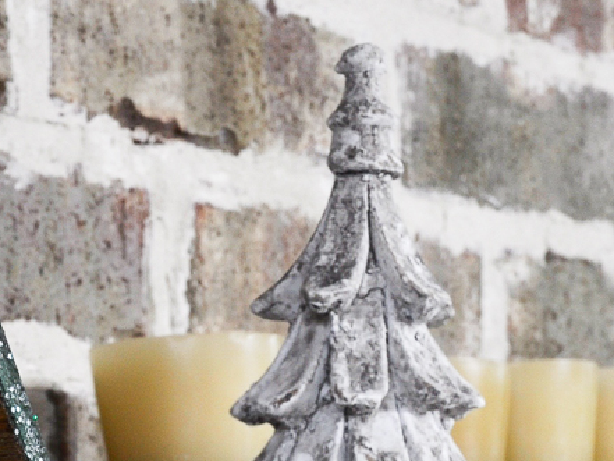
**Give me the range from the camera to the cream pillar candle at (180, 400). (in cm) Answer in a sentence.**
The camera is separated from the cream pillar candle at (180, 400) by 103.8 cm.

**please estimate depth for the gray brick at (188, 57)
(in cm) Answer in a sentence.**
From where the picture was taken, the gray brick at (188, 57) is about 118.2 cm away.

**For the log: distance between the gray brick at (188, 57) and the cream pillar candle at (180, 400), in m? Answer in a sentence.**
Measured point to point, the gray brick at (188, 57) and the cream pillar candle at (180, 400) are 0.197 m apart.

